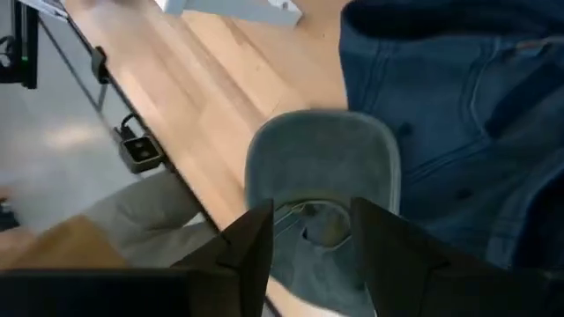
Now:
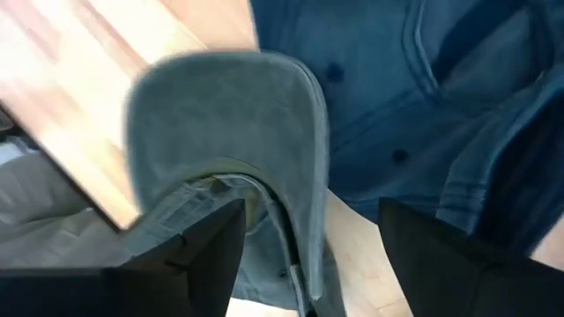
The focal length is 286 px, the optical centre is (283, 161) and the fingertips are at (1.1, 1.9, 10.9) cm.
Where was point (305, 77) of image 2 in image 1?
[384, 134]
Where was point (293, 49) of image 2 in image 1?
[375, 111]
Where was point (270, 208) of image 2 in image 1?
[352, 230]
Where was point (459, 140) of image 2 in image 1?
[514, 187]
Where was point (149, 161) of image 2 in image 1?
[262, 188]
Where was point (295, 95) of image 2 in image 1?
[376, 145]
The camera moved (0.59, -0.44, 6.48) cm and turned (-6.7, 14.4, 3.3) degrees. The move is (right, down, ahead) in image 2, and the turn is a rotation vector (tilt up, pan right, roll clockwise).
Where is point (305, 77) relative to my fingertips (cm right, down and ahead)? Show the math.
Same point in image 1: (384, 134)
Lens distortion: small
Corrected for the turn = (384, 134) rotated by (6.7, -14.4, -3.3) degrees = (307, 98)
Parallax in y = 98 - 77 = 21 px
Pixels from centre = 98 - 161 = -63 px
Depth = (focal length * move down - pixels from centre * move ahead) / parallax = (286 * (-0.44) - (-63) * 6.48) / 21 = (-125.84 - (-408.24)) / 21 = 282.4 / 21 = 13.4 cm
Right of the camera = (x - centre x) * depth / focal length = (305 - 283) * 13.4 / 286 = 1.0 cm
Down from the camera = (y - centre y) * depth / focal length = (77 - 161) * 13.4 / 286 = -3.9 cm
From the fingertips = (right, down, depth) - fingertips = (1.0, -3.9, 13.4) - (1.1, 1.9, 10.9) = (-0.1, -5.8, 2.5) cm
Between the fingers? no
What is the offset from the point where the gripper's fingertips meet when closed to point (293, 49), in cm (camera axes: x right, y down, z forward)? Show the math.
Same point in image 1: (375, 111)
Lens distortion: small
Corrected for the turn = (375, 111) rotated by (6.7, -14.4, -3.3) degrees = (298, 76)
Parallax in y = 76 - 49 = 27 px
Pixels from centre = 76 - 161 = -85 px
Depth = (focal length * move down - pixels from centre * move ahead) / parallax = (286 * (-0.44) - (-85) * 6.48) / 27 = (-125.84 - (-550.8)) / 27 = 424.96 / 27 = 15.7 cm
Right of the camera = (x - centre x) * depth / focal length = (293 - 283) * 15.7 / 286 = 0.5 cm
Down from the camera = (y - centre y) * depth / focal length = (49 - 161) * 15.7 / 286 = -6.1 cm
From the fingertips = (right, down, depth) - fingertips = (0.5, -6.1, 15.7) - (1.1, 1.9, 10.9) = (-0.6, -8.0, 4.8) cm
Between the fingers? no
